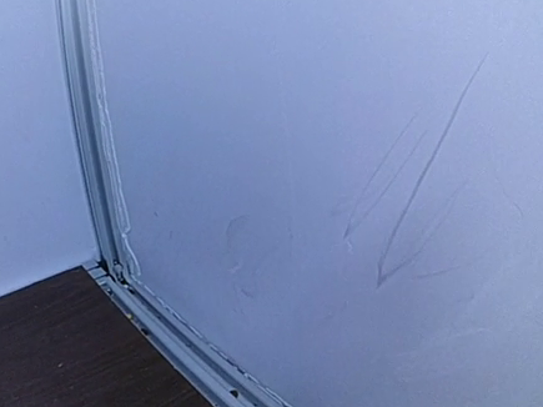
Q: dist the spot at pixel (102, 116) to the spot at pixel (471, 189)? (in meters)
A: 0.43 meters
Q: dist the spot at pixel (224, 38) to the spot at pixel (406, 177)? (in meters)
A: 0.16 meters
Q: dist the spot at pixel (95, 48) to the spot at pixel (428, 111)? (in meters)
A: 0.40 meters
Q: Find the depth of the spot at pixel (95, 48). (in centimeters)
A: 44 centimeters
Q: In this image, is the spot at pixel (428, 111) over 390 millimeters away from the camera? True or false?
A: False
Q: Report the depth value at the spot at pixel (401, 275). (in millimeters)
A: 225 millimeters
